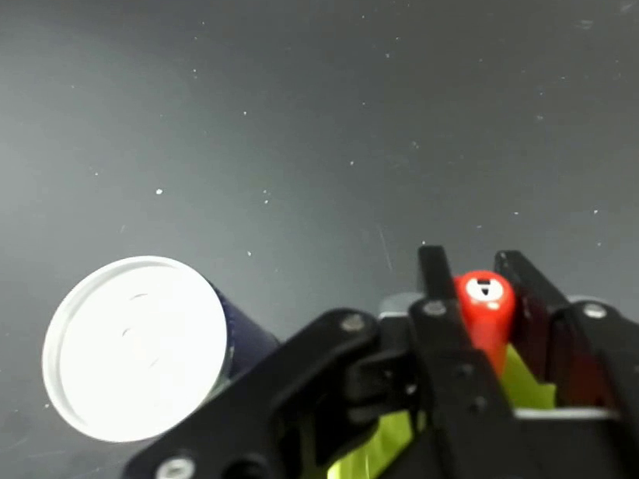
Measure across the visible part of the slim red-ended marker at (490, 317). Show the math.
Real span ≈ 2.8 cm
Opposite edges: (480, 271), (502, 370)
Apparent span = sqrt((502 - 480)^2 + (370 - 271)^2) = 101 px
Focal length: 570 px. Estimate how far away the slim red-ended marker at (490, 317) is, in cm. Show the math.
Depth = focal length * real span / apparent span = 570 * 2.8 / 101 = 15.8 cm
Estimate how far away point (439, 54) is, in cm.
32.1
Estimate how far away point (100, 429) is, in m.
0.154
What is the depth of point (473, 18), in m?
0.329
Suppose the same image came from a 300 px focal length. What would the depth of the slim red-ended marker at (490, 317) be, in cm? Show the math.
Depth = focal length * real span / apparent span = 300 * 2.8 / 101 = 8.3 cm
